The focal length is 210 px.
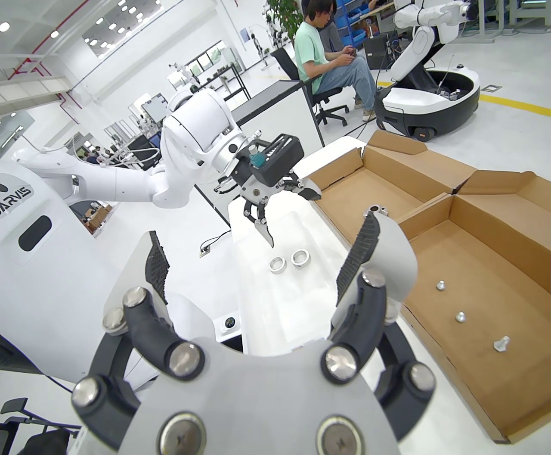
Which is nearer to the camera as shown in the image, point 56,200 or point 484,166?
point 56,200

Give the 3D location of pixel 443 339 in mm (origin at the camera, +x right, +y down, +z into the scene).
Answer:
(283, 187, 299)

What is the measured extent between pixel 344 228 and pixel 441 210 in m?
0.212

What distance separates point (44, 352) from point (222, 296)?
120.6 centimetres

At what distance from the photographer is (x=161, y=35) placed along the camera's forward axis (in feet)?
14.754

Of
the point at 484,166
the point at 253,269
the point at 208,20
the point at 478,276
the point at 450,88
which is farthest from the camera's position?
the point at 208,20

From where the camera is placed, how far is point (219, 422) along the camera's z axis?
4.5cm

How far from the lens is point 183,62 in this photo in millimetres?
4833

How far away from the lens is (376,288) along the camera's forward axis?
7.8 cm

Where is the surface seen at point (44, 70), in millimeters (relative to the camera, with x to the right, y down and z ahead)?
(-5169, -3520, 4421)

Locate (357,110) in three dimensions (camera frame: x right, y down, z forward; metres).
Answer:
(1.110, -1.288, 2.382)

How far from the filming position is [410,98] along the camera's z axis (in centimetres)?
147.6

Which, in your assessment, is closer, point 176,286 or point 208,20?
point 176,286

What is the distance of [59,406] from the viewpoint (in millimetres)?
1443

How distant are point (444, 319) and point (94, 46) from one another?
715.4 centimetres

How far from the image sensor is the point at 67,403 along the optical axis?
1429mm

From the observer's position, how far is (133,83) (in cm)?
490.2

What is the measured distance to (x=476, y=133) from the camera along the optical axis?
54.04 inches

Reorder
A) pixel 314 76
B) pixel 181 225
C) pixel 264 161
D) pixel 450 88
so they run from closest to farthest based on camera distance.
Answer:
pixel 264 161 → pixel 450 88 → pixel 314 76 → pixel 181 225

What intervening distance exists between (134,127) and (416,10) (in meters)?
5.997

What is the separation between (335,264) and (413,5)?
160.0 cm

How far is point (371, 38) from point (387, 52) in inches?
14.28

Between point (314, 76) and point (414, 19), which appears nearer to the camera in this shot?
point (414, 19)
